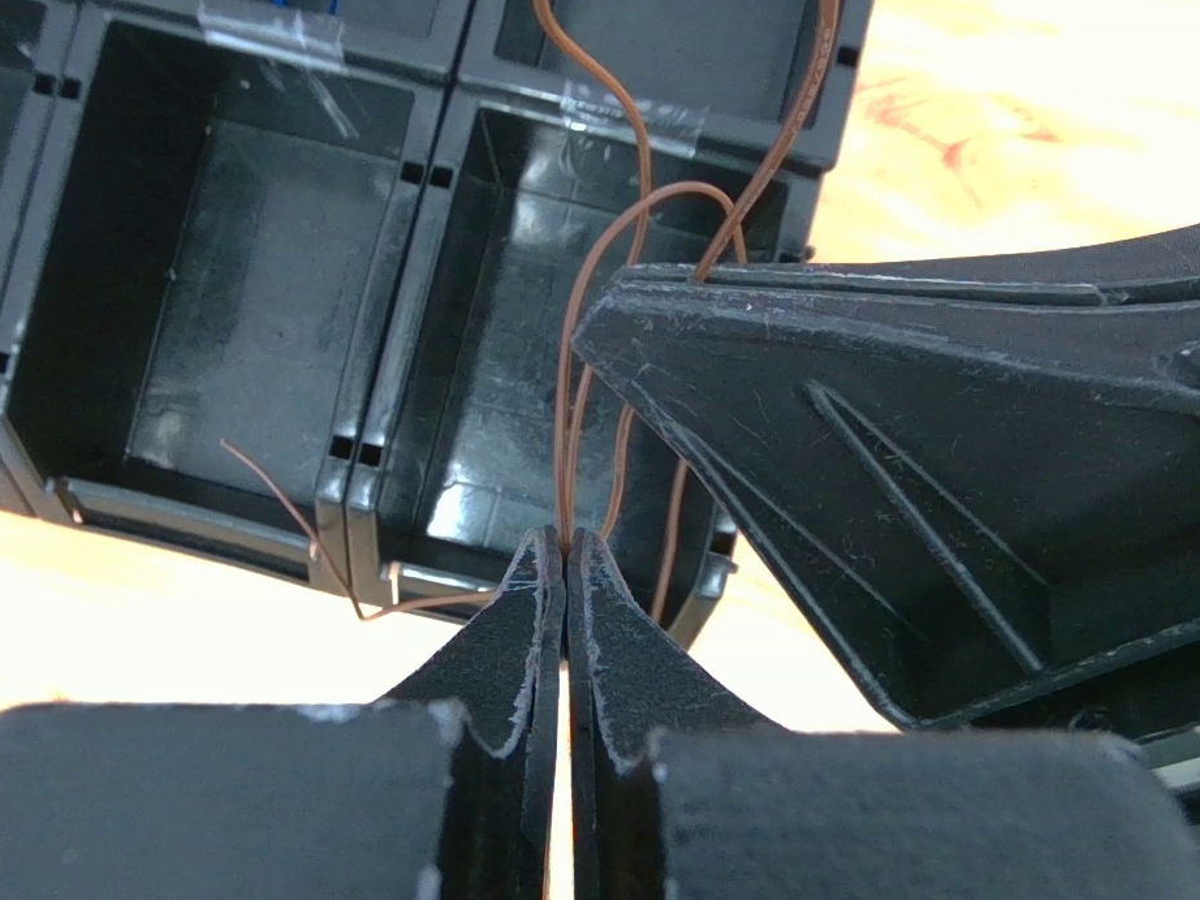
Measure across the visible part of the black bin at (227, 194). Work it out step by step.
Real size ≈ 11.7 cm
Opposite edges: (21, 249), (379, 333)
Size in pixels = sqrt((379 - 21)^2 + (333 - 249)^2) = 368 px
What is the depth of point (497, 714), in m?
0.073
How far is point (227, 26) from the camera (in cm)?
26.0
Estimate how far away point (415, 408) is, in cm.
28.2
